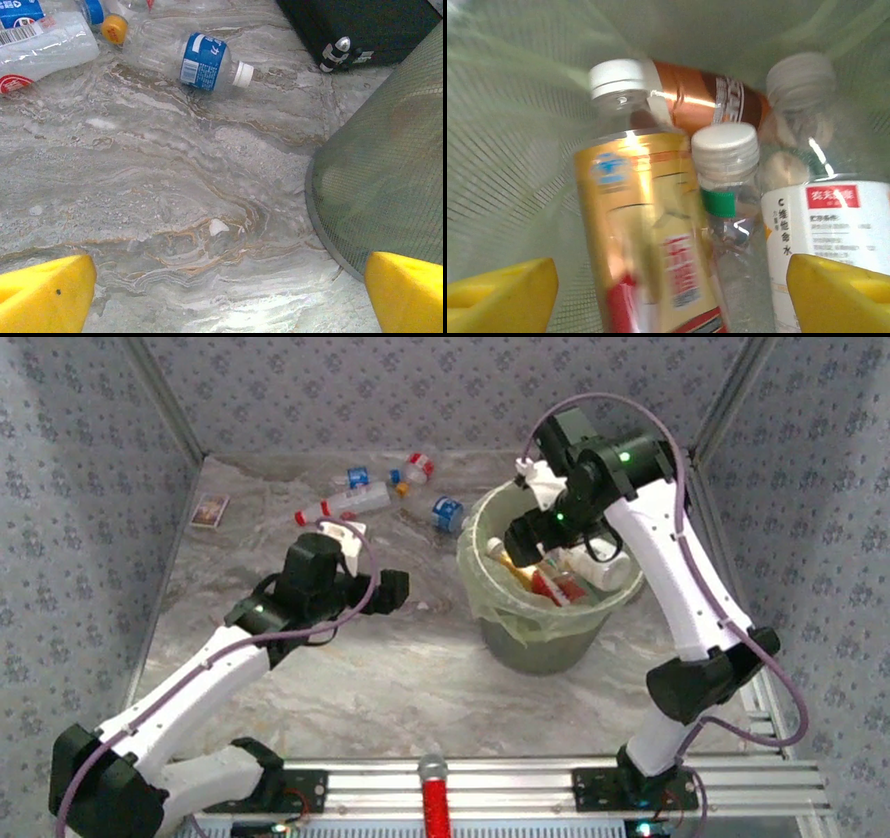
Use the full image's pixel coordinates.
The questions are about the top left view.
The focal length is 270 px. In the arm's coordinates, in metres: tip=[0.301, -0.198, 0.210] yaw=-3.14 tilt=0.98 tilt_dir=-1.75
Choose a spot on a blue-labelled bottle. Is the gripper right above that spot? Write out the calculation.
Blue-labelled bottle: pixel (208, 63)
Where the gripper would land: (175, 299)
Gap right in the image ≈ 0.008 m
Gap up in the image ≈ 0.251 m
Image right, in the arm's axes = (cos(yaw), sin(yaw)) = (cos(-3.14), sin(-3.14)) = (-1.000, -0.002)
Image up, in the arm's axes = (-sin(yaw), cos(yaw)) = (0.002, -1.000)
Move = gap right × image right + gap up × image up = 0.008 × (-1.000, -0.002) + 0.251 × (0.002, -1.000) = (-0.007, -0.251) m
New position = tip + move = (0.301, -0.198) + (-0.007, -0.251) = (0.294, -0.449) m
Distance to move = √((-0.007)² + (-0.251)²) = 0.251 m
Lined up (within 0.02 m)? 0.251 ≥ 0.02, so no
